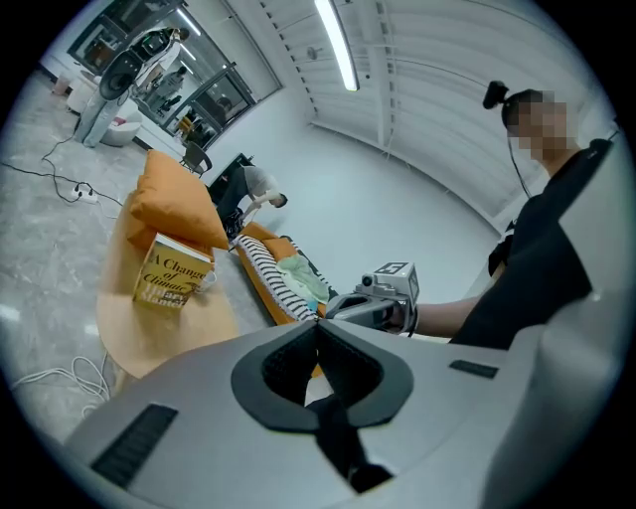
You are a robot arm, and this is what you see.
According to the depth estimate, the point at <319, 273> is 1.79 m from the camera.
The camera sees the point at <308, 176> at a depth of 2.37 m.
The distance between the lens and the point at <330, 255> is 1.89 m.
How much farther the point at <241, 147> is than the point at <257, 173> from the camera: 0.73 m.
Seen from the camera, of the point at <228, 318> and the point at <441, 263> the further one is the point at <441, 263>.
